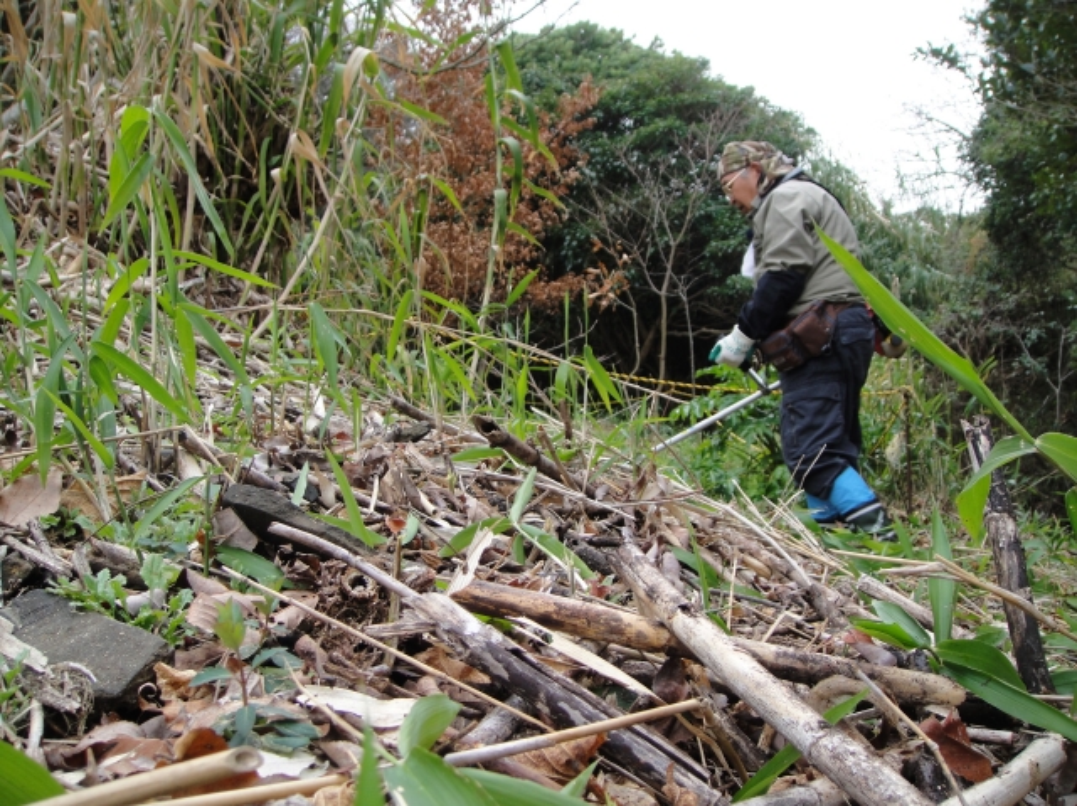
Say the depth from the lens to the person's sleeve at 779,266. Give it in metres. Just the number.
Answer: 4.65
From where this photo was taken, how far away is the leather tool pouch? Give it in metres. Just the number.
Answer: 4.61
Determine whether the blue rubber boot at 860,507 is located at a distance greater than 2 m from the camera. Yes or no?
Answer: Yes.
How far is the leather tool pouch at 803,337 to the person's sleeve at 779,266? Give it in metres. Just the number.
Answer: 0.29
